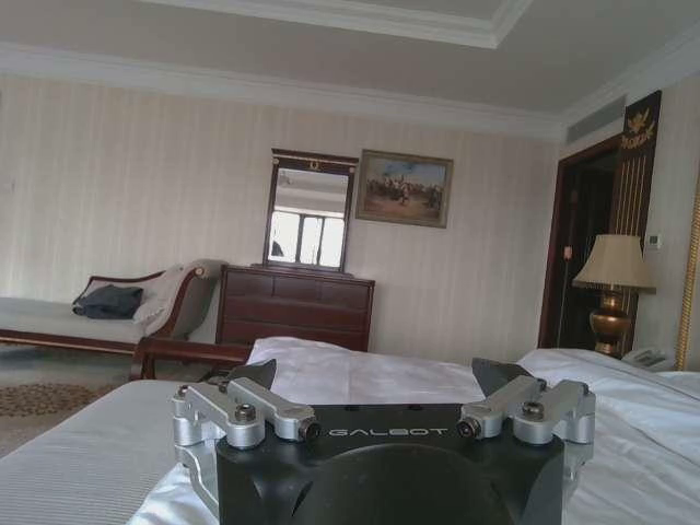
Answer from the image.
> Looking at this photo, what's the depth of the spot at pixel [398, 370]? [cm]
Roughly 148.2 centimetres.
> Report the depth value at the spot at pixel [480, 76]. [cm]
Looks like 320.1 centimetres.
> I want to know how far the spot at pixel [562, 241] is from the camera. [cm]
That's 364.8 centimetres.
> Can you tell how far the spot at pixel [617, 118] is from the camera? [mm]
Somewhere near 3018 millimetres.
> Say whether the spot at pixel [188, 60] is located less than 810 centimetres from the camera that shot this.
yes
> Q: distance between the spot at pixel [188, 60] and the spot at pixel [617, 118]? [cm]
327.6 centimetres
